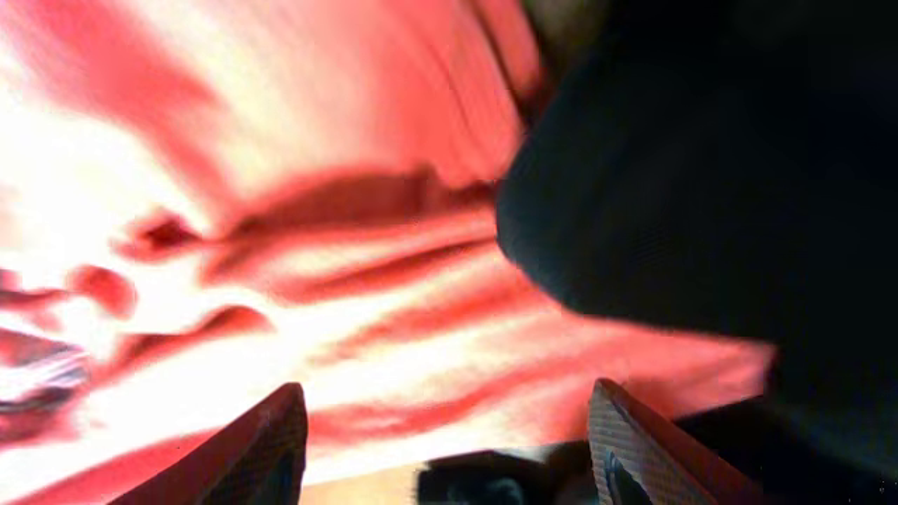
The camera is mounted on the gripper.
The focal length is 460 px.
For the fingertips to be even with the red cloth seen at (281, 253), the arm must advance 71mm.
Lining up the fingers on the red cloth seen at (281, 253) means moving them 57mm left and 5mm up.
